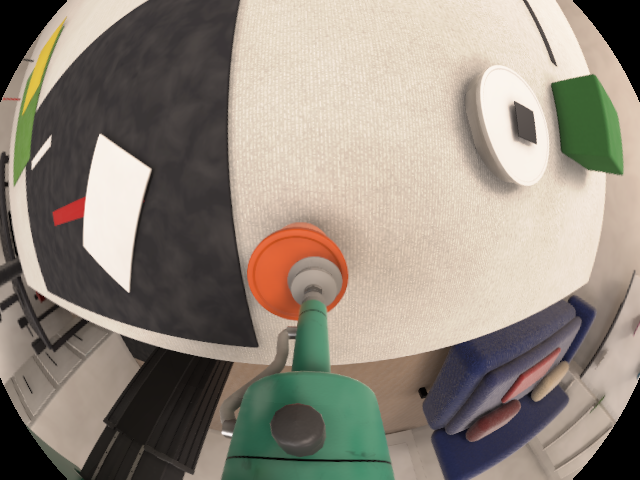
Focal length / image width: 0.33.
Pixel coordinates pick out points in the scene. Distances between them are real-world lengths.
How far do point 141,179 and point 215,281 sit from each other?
0.169 meters

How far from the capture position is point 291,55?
17.3 cm

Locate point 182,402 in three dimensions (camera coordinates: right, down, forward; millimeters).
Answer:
(-367, 434, 354)

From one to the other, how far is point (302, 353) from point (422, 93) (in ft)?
0.913

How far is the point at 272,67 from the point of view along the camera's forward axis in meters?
0.177

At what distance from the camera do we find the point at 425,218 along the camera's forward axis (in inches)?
9.00

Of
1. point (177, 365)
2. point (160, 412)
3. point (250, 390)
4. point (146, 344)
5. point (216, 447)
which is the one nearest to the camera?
point (250, 390)

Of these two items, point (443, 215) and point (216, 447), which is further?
point (216, 447)

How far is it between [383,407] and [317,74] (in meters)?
2.221

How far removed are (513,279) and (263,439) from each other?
1.406 ft

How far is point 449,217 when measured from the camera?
228 mm

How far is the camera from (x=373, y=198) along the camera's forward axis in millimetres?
222

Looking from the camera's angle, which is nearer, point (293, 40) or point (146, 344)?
point (293, 40)

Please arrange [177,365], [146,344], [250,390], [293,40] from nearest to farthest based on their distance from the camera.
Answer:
[250,390]
[293,40]
[177,365]
[146,344]

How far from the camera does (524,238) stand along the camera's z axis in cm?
23.9

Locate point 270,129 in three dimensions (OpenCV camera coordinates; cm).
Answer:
(-5.3, -11.8, 19.9)

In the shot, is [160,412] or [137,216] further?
[160,412]

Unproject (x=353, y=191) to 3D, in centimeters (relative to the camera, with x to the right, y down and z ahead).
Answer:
(3.6, -5.2, 22.0)

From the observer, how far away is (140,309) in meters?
0.260

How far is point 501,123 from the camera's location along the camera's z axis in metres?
0.160

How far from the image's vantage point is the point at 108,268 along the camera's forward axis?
231mm

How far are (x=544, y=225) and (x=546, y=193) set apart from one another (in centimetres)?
6.1

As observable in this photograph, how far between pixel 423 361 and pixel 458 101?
1645 mm
